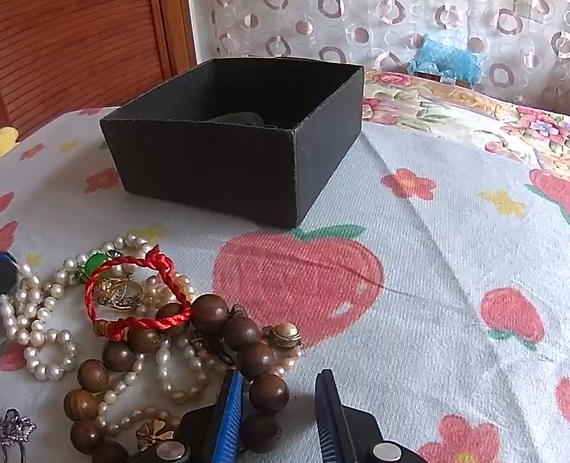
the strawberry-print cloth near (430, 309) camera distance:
5.8in
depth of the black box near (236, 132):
6.4in
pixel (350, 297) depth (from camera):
6.1in
